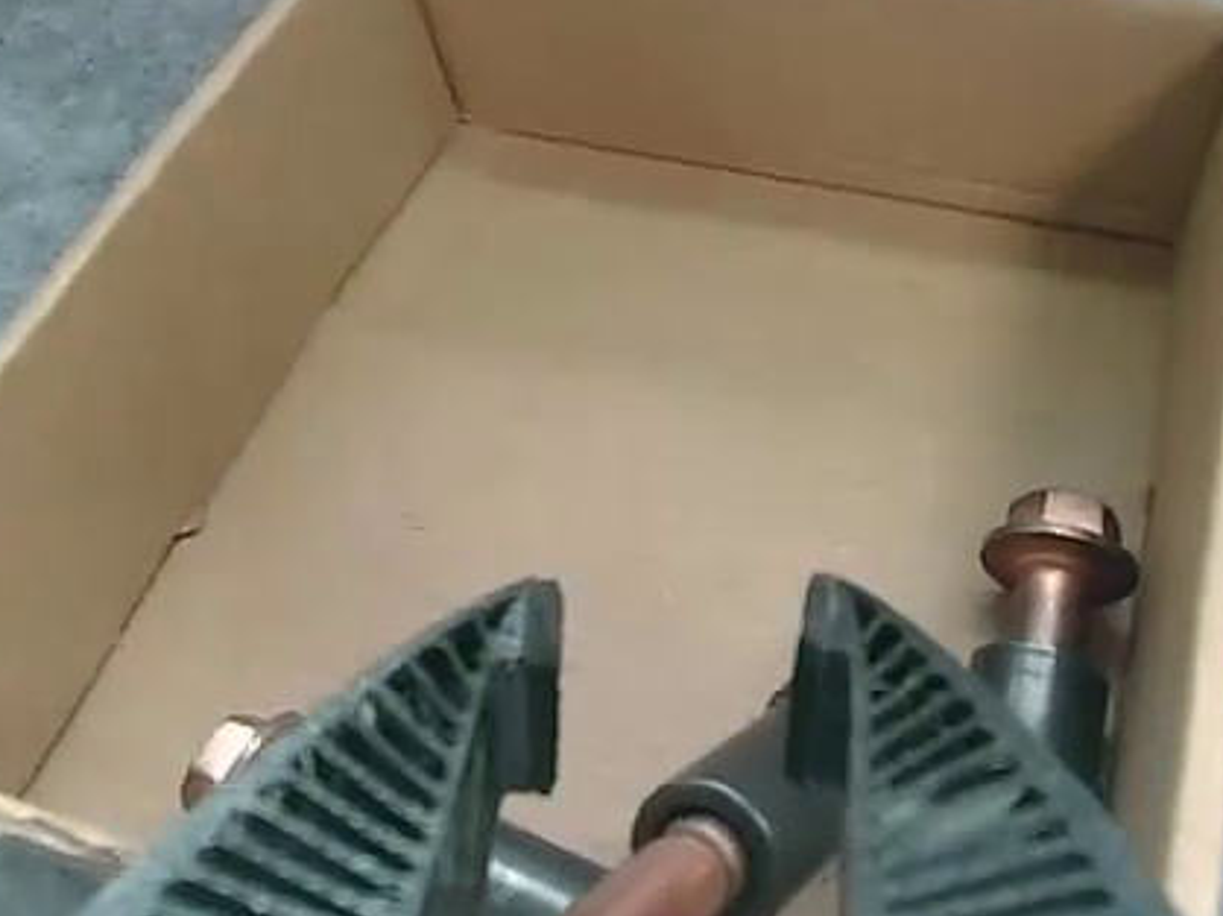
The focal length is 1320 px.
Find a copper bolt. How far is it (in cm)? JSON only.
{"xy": [1060, 560], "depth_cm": 17.4}
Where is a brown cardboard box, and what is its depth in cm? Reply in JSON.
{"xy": [671, 276], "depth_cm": 23.3}
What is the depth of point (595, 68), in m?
0.24
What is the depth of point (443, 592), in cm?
19.9
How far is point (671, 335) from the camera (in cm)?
22.5
